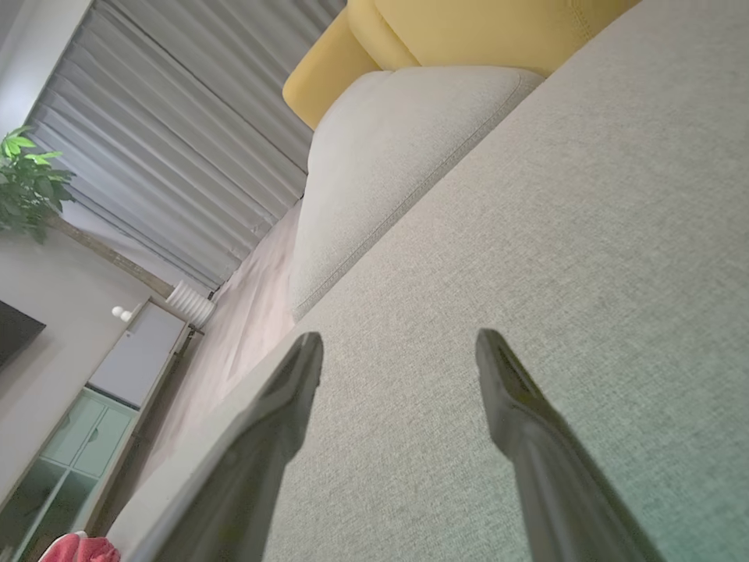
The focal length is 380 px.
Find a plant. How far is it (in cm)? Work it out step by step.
Location: (4, 183)
Endpoints: (7, 233), (11, 131)
Apparent size = sqrt((11 - 7)**2 + (233 - 131)**2) = 102 px
Actual size ~ 75.6 cm
Depth = focal length * actual size / apparent size = 380 * 75.6 / 102 = 281.6 cm
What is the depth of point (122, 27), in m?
2.875
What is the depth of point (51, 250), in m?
2.902
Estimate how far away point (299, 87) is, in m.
2.521
